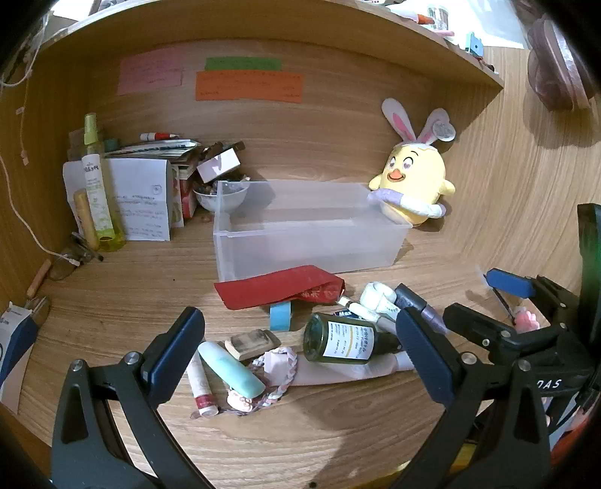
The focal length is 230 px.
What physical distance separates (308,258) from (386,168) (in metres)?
0.305

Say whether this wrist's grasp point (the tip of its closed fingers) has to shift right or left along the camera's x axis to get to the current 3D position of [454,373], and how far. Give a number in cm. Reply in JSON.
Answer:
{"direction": "right", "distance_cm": 5.1}

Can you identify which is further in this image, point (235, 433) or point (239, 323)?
point (239, 323)

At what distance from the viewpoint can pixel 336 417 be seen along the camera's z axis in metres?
0.149

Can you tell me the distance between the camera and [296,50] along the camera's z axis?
32.9 centimetres

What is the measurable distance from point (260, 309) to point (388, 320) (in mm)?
136

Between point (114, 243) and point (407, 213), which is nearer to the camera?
point (114, 243)

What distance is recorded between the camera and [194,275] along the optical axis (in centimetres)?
27.2

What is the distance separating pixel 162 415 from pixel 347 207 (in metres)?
0.426

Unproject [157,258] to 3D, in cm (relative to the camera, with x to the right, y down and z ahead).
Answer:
(-20.6, 2.1, 28.8)

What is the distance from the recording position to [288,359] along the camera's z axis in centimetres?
18.3

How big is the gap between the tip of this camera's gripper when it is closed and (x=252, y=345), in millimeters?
88

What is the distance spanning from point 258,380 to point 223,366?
0.030 metres

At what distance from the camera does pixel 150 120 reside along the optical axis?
334mm

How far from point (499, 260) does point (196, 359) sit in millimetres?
480

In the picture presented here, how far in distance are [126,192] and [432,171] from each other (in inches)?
20.78

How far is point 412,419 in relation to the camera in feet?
0.468

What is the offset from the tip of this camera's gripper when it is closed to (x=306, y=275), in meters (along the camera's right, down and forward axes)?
(0.007, -0.002, 0.116)

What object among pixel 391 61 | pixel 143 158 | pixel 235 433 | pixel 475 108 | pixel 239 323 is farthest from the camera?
pixel 391 61

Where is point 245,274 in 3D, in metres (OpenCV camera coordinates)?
(-0.064, 0.035, 0.262)

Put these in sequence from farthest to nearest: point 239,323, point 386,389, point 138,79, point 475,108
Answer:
point 475,108 → point 138,79 → point 239,323 → point 386,389

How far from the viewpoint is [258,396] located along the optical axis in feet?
0.500

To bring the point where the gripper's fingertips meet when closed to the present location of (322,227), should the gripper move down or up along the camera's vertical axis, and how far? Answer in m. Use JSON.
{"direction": "up", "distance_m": 0.053}

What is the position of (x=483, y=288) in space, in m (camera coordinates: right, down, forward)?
(0.318, 0.076, 0.305)

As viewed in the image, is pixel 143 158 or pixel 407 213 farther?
pixel 407 213

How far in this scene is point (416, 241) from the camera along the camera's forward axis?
413mm

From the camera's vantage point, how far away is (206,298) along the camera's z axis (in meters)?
0.246
